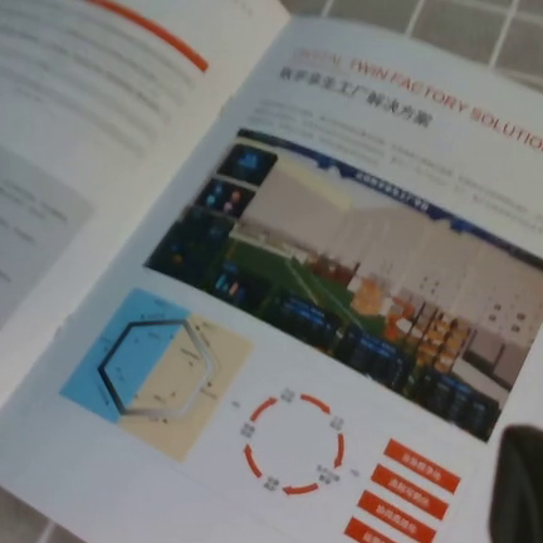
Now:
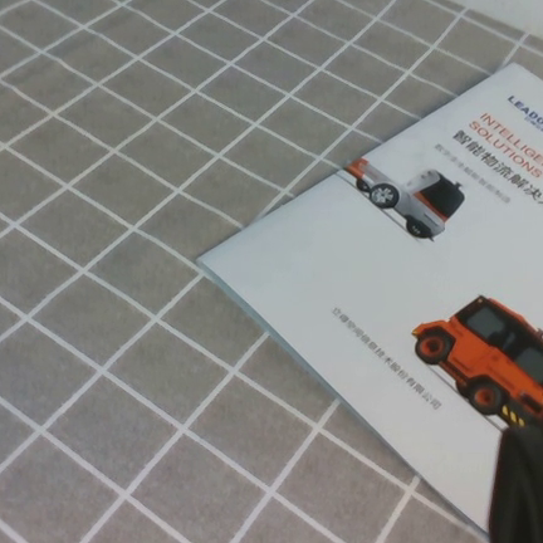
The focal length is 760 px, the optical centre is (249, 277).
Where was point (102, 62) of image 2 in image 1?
out of view
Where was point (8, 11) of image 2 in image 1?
out of view
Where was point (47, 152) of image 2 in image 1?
out of view
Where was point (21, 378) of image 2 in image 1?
out of view
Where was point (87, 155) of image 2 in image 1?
out of view
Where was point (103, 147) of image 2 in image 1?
out of view
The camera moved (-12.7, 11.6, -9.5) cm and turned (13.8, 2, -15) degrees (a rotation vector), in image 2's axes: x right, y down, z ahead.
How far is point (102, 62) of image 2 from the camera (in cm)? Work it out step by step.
In image 1: out of view, so can't triangulate
Depth ≈ 50.7 cm
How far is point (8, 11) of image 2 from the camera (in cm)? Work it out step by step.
In image 1: out of view, so can't triangulate
Depth ≈ 52.9 cm
